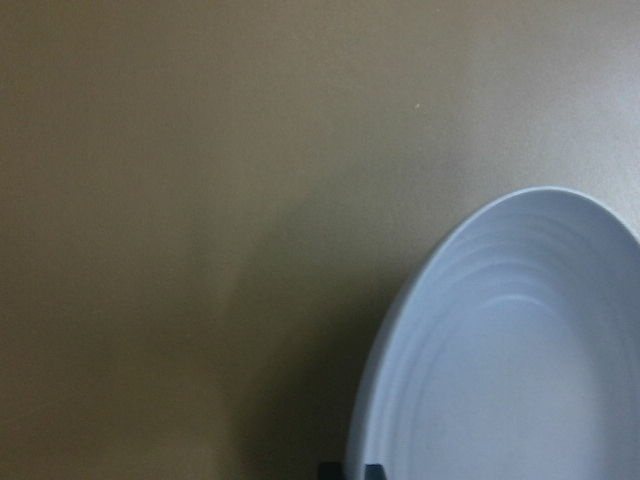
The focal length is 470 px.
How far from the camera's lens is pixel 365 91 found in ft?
0.731

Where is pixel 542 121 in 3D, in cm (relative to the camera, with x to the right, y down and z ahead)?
(13.0, -7.1, 27.3)

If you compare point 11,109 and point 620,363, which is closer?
point 11,109

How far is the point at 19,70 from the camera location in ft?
0.534

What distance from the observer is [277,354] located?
0.190m

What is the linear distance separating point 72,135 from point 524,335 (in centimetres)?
20.8

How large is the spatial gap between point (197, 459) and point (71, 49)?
6.25 inches

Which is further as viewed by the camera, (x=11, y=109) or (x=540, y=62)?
(x=540, y=62)

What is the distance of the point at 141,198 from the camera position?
175mm

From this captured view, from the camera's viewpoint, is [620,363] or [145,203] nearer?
[145,203]

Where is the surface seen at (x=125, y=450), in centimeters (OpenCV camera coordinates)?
(-6.9, 7.3, 16.3)

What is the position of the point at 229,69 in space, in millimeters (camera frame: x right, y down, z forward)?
(-38, -73, 195)

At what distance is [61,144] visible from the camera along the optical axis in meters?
0.166

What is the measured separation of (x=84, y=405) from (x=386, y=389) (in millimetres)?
110

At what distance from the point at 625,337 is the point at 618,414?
0.039 metres

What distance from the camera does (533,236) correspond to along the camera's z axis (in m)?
0.207

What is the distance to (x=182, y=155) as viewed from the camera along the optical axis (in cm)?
18.3

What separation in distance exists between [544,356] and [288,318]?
126 millimetres

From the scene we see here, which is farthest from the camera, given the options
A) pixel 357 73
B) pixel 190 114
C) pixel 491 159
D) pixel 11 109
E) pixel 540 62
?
pixel 540 62

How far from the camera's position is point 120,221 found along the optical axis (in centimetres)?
17.1

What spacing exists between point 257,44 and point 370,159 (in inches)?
2.81

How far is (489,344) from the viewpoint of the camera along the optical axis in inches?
8.24

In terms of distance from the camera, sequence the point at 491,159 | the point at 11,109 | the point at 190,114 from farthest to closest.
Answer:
1. the point at 491,159
2. the point at 190,114
3. the point at 11,109
